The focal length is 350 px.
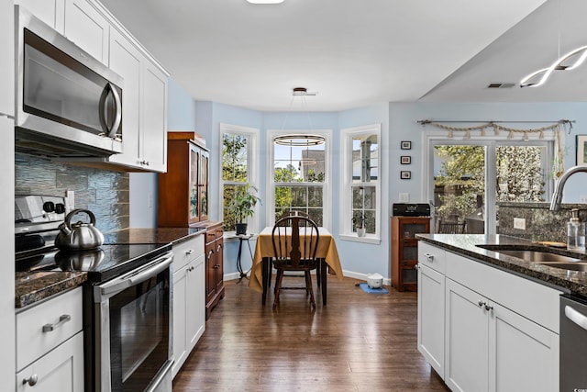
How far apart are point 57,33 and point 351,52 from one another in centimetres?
240

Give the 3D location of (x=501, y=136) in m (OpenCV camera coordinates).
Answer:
(2.95, -0.85, 4.96)

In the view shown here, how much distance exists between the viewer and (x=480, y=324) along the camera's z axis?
65.7 inches

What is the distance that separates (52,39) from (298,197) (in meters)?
4.30

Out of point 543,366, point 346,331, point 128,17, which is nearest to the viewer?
point 543,366

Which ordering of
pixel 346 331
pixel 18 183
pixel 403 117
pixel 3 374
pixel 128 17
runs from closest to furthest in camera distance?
pixel 3 374 → pixel 18 183 → pixel 128 17 → pixel 346 331 → pixel 403 117

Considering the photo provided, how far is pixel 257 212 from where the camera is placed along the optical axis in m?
5.30

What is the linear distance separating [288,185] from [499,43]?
3267 millimetres

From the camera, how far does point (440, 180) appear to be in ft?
16.3

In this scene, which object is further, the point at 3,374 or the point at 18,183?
the point at 18,183

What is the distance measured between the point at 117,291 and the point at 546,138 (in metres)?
5.76

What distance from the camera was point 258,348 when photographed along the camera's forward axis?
2.73 m

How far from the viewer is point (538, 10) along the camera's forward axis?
8.21 feet

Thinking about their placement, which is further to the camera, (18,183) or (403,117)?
(403,117)

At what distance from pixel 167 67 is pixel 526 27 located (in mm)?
3214

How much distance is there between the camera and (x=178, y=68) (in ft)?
11.7

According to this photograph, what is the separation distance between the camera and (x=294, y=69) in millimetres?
3582

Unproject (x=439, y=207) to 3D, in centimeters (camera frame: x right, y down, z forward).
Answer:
(209, 17, 499)

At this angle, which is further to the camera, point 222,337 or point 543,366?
point 222,337

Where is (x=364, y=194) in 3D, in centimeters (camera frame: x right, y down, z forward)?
(106, -3, 520)

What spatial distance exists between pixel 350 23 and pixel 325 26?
19 centimetres

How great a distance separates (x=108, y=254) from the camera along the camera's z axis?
63.7 inches

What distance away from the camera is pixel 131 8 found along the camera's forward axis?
94.4 inches
